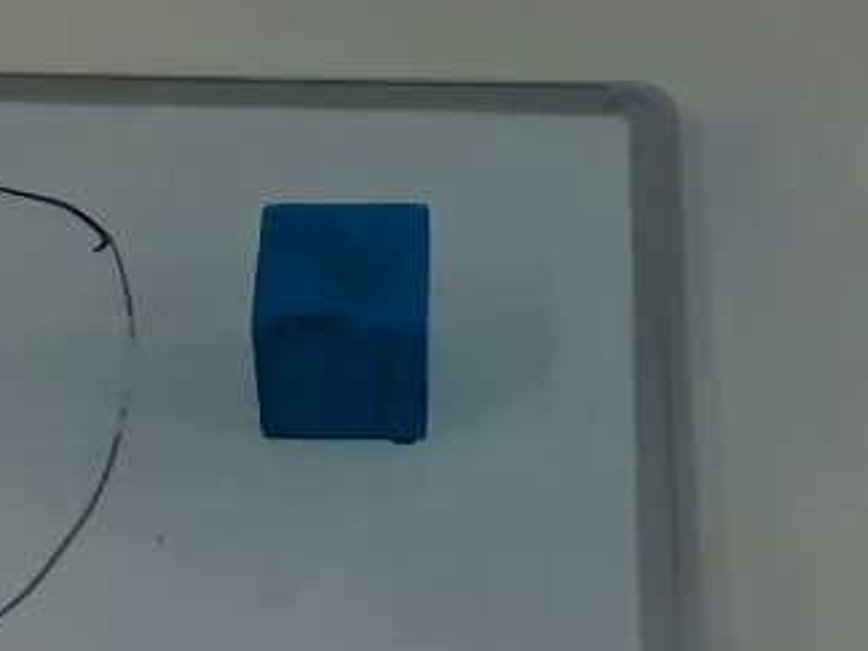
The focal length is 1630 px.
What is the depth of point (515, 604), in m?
0.445
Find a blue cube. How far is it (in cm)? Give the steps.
Location: (346, 271)
Edges: (340, 204), (340, 438)
Apparent size = 438 - 204 = 234 px
Actual size ≈ 6.8 cm
Depth = focal length * actual size / apparent size = 1630 * 6.8 / 234 = 47.4 cm
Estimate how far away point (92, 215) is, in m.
0.555
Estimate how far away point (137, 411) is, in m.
0.497
